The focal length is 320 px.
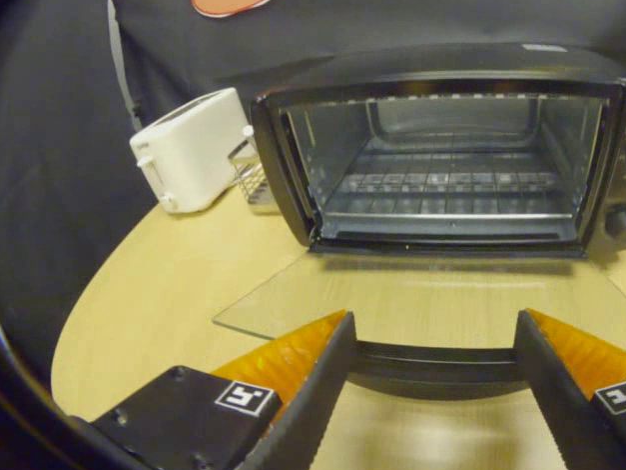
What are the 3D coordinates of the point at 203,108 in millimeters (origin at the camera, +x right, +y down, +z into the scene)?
(-202, -219, 475)

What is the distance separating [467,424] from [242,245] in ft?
1.150

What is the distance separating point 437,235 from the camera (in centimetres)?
28.6

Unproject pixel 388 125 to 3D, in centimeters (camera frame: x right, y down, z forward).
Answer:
(10.7, -18.7, 44.6)

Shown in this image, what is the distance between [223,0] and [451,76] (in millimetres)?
633

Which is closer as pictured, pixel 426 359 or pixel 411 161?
pixel 426 359

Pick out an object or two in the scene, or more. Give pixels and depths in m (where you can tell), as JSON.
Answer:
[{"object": "pale wooden table", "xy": [170, 278]}, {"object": "curved black handle", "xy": [434, 366], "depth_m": 0.140}]

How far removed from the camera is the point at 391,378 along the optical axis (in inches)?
5.86

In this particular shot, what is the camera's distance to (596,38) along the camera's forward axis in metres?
0.292

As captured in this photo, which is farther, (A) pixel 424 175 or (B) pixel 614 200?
(A) pixel 424 175

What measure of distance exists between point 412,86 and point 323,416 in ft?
0.687

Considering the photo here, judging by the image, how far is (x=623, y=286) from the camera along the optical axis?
19.2 centimetres

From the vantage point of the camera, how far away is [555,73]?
13.6 cm

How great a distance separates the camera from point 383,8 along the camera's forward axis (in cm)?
42.6

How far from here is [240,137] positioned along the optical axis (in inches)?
23.02

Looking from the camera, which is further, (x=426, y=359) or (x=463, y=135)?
(x=463, y=135)

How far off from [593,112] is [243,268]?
1.325ft

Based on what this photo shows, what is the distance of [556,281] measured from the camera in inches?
9.26
